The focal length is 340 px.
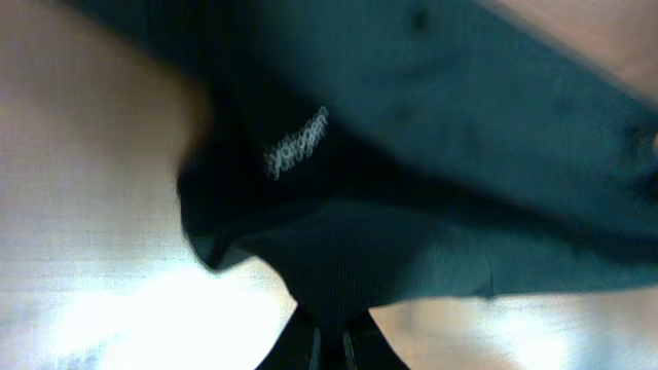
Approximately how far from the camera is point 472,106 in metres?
0.269

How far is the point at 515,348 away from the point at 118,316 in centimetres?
34.2

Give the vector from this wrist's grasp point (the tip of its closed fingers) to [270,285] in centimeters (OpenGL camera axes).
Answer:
(-3.9, -3.1, -12.1)

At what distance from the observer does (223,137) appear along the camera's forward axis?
0.192 metres

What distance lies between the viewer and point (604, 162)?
333 mm

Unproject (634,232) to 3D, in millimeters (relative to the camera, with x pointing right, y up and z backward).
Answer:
(319, -50, -348)

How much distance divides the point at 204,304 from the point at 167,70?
0.448 ft

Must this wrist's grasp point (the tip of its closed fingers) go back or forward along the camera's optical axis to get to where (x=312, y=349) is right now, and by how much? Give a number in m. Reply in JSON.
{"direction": "back", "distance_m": 0.033}

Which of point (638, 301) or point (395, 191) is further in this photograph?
point (638, 301)

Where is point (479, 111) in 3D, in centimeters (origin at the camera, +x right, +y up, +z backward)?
(12.0, 6.0, -27.2)

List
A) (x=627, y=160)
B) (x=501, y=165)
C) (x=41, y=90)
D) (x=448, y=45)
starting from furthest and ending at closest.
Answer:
1. (x=627, y=160)
2. (x=501, y=165)
3. (x=448, y=45)
4. (x=41, y=90)

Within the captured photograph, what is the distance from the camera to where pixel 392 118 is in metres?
0.238

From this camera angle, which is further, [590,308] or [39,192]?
[590,308]

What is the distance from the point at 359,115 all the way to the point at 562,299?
31.8 cm

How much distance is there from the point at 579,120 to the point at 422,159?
19.0 centimetres

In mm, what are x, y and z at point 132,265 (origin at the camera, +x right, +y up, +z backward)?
(-110, -44, -182)

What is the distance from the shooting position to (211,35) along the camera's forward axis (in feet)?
0.605

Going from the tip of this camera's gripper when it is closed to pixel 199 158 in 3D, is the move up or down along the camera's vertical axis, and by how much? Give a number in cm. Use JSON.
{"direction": "up", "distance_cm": 4.9}

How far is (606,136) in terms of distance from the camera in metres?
0.334

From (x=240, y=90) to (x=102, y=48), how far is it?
0.237 ft

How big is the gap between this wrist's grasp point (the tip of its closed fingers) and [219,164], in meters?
0.122

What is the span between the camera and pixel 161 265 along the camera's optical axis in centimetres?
18.8

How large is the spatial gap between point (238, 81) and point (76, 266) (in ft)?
0.425

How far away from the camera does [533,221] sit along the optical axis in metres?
0.295

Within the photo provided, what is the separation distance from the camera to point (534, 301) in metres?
0.336

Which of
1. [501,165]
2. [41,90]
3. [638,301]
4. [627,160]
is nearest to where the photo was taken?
[41,90]

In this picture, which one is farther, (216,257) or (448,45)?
(448,45)
